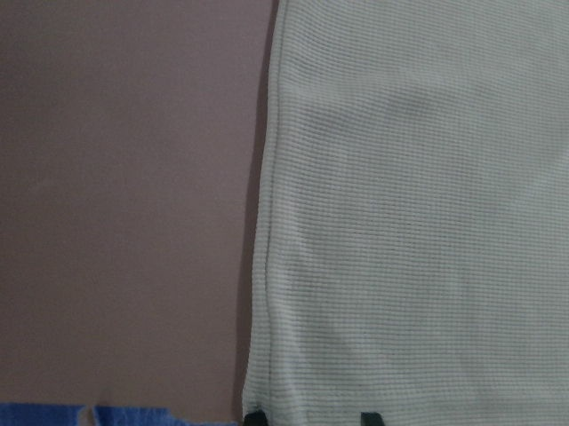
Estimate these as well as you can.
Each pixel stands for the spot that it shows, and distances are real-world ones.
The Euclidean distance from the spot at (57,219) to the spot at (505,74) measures 0.21 m.
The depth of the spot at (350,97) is 0.18 m.
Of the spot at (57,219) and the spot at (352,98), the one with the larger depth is the spot at (352,98).
